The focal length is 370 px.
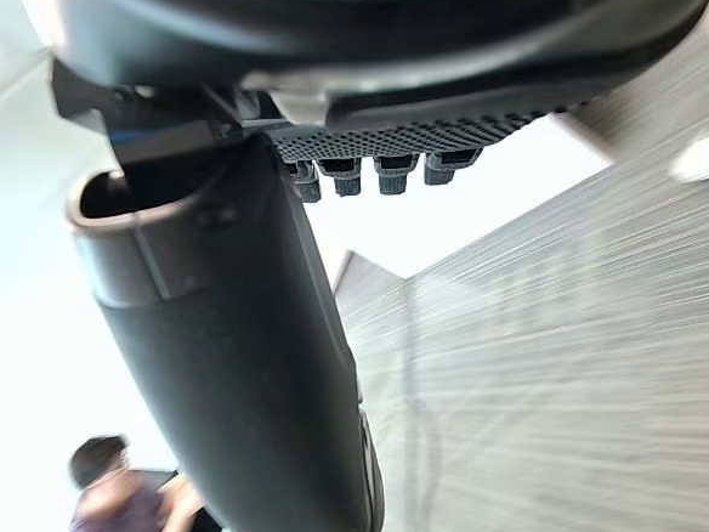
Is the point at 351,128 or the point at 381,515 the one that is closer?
the point at 351,128

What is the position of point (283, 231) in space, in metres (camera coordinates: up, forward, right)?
(0.006, 0.060, -0.012)

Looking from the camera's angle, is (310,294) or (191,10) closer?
(191,10)

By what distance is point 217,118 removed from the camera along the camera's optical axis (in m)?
0.053

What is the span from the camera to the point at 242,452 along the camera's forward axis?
6.6 centimetres

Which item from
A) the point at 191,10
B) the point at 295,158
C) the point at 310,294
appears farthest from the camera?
the point at 295,158

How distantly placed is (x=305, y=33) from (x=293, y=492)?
0.078 meters

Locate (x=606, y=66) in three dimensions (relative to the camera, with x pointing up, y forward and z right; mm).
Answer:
(27, 48, 33)

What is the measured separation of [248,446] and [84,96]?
6.1 centimetres

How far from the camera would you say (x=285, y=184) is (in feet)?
0.209

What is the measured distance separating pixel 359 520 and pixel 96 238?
8.0 centimetres

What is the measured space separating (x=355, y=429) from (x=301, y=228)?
0.146ft

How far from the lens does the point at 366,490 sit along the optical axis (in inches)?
3.37

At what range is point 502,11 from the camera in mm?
42

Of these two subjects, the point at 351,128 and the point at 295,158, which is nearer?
the point at 351,128

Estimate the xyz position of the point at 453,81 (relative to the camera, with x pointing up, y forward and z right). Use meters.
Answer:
(0.025, 0.049, 0.013)

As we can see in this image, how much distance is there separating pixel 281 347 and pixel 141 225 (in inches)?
1.10

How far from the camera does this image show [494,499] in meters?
0.919

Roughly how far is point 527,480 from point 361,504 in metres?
0.993

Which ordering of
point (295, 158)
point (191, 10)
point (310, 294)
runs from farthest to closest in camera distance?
1. point (295, 158)
2. point (310, 294)
3. point (191, 10)

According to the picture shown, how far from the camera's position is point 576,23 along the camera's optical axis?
43 mm

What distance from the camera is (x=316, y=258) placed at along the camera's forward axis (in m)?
0.070

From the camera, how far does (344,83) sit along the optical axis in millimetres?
50
